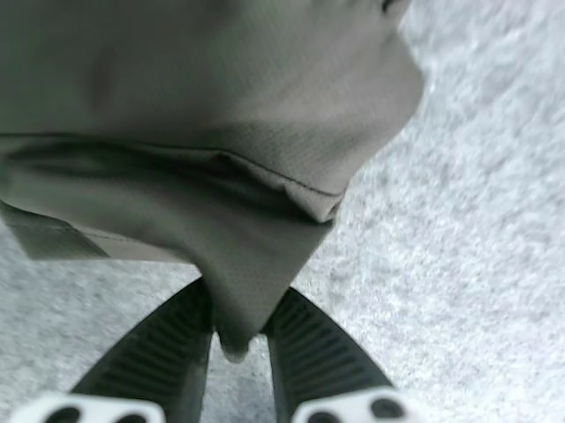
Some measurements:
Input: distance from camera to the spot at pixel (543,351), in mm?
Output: Looks like 183 mm.
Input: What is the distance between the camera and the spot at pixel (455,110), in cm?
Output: Depth: 14.4 cm.
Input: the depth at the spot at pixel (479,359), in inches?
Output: The spot at pixel (479,359) sits about 7.4 in away.
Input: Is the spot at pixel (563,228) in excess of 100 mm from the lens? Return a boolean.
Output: True
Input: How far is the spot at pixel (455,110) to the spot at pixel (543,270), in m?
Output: roughly 0.080 m
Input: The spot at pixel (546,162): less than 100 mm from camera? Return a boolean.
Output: False
